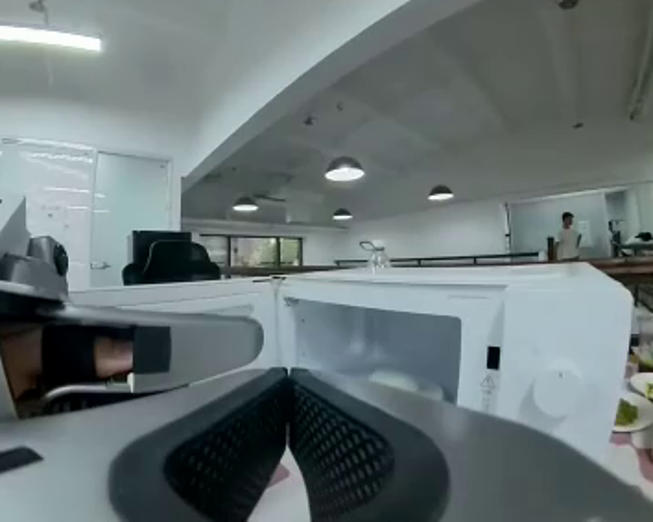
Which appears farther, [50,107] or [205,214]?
[205,214]

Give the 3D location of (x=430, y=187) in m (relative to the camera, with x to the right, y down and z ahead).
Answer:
(2.110, -1.451, 5.354)

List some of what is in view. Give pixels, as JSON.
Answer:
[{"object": "plate", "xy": [412, 382]}]

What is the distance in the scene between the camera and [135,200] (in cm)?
278.9

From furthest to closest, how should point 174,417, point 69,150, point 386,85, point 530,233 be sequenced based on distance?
1. point 530,233
2. point 386,85
3. point 69,150
4. point 174,417

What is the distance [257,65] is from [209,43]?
1287 millimetres

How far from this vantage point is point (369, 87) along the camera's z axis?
3115 mm

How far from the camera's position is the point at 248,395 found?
84mm

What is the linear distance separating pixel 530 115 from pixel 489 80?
1203mm

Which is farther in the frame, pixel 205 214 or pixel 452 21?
pixel 205 214

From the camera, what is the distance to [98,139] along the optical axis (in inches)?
94.35

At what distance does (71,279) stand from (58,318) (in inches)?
133.78

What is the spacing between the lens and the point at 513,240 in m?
4.871

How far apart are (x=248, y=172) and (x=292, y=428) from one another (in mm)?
5648

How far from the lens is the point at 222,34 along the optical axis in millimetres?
2310

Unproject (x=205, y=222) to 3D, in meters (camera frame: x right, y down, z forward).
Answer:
(-2.428, -0.768, 5.221)

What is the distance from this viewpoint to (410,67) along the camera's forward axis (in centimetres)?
272.9

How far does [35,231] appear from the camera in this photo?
197.7 cm
